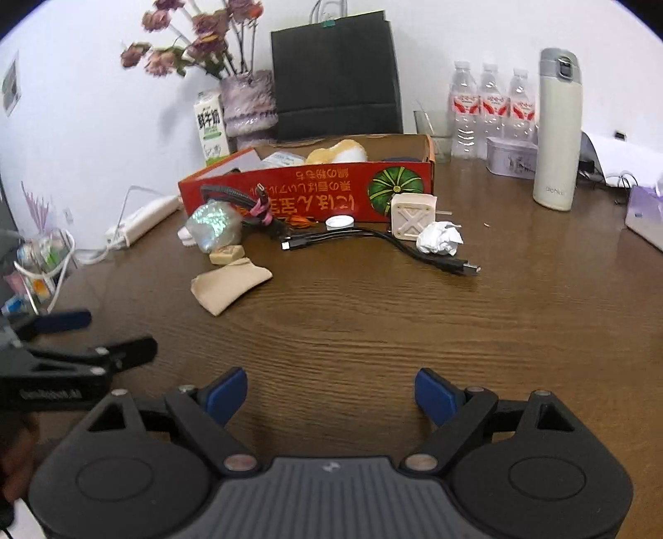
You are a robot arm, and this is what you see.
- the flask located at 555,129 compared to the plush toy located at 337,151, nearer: flask
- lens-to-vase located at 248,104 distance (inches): 21.8
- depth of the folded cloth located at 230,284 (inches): 9.9
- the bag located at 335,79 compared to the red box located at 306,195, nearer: red box
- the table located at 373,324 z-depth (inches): 8.2
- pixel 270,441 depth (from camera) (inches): 5.7
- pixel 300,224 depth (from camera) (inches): 13.4
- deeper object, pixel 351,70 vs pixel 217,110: pixel 217,110
